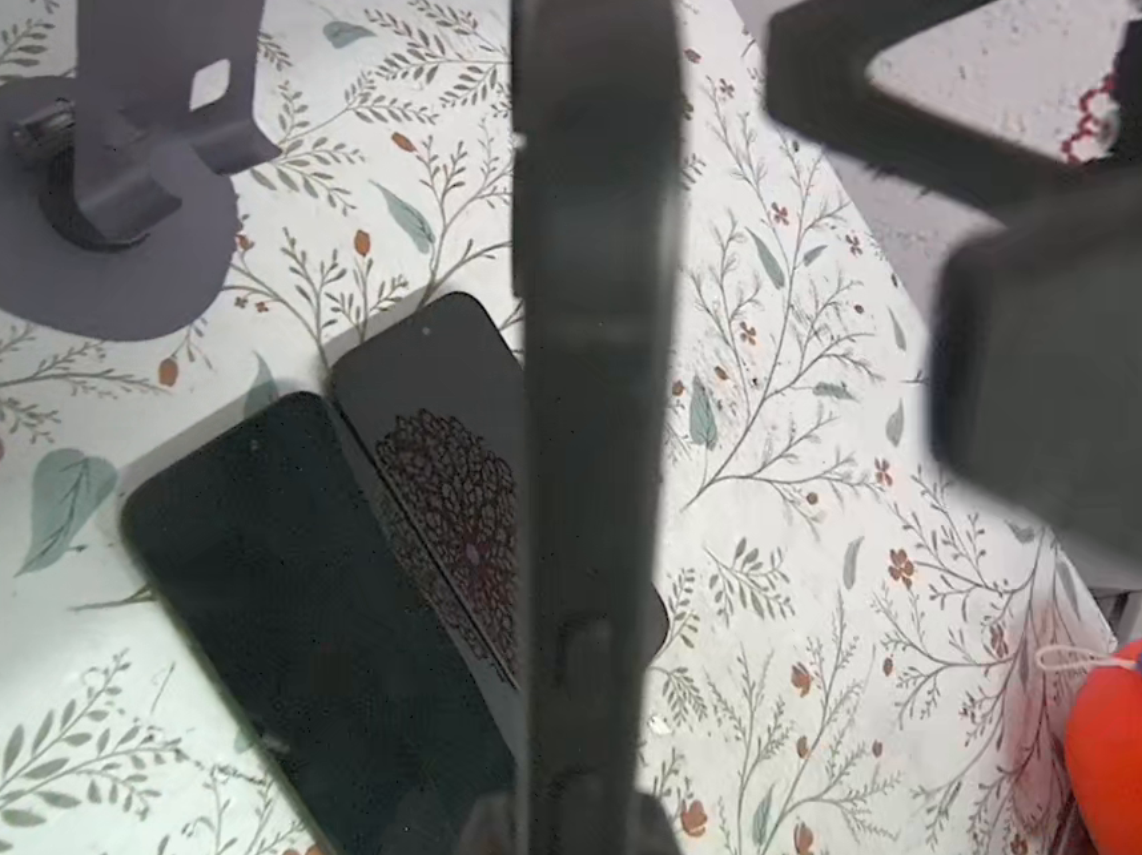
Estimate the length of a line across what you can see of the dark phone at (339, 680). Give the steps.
Actual span ~ 6.0 cm
Endpoints: (252, 733), (437, 622)
Span in pixels = sqrt((437 - 252)**2 + (733 - 622)**2) = 216 px
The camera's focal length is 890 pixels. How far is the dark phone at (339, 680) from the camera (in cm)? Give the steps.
Distance from the camera = focal length * actual span / span in pixels = 890 * 6.0 / 216 = 24.7 cm
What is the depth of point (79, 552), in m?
0.242
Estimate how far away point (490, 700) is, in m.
0.286
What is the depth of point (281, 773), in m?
0.243
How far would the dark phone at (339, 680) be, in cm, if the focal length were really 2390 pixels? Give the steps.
Distance from the camera = focal length * actual span / span in pixels = 2390 * 6.0 / 216 = 66.4 cm
